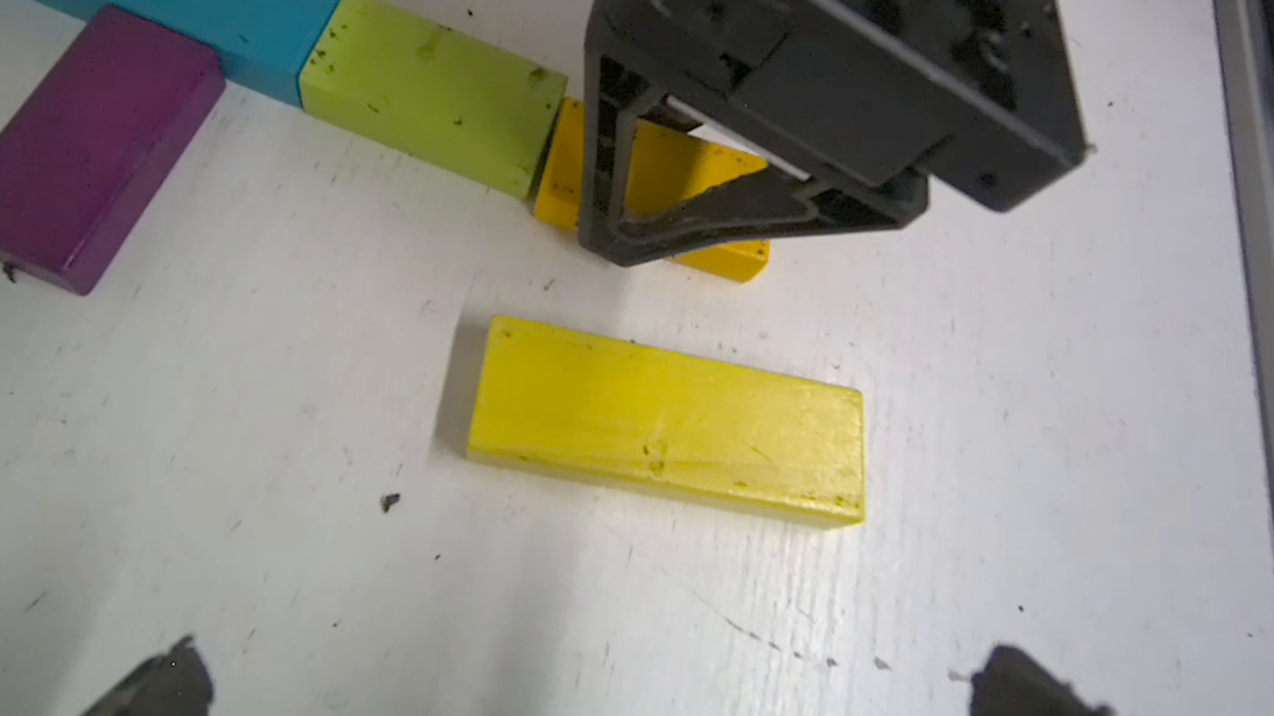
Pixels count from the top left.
open gripper how much for the yellow block?
Answer: Looks like 0.030 m.
Quick question, how long is the yellow block?
Answer: Looks like 0.098 m.
